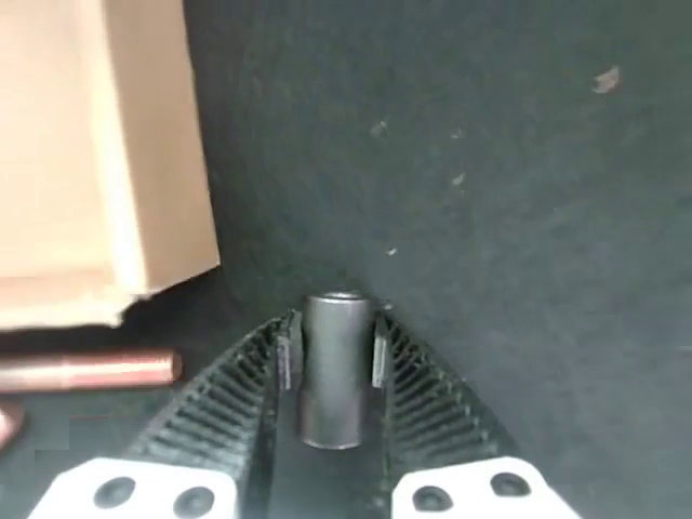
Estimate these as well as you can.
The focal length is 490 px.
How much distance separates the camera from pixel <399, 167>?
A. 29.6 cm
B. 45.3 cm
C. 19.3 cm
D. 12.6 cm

D

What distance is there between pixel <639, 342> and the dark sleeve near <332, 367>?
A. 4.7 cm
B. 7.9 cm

B

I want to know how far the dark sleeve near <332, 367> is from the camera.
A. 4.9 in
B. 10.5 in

A

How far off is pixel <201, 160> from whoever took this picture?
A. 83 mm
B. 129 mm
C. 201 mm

B

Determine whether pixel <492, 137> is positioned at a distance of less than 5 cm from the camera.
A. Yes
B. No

B

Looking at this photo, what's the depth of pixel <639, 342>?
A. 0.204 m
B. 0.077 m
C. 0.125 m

C

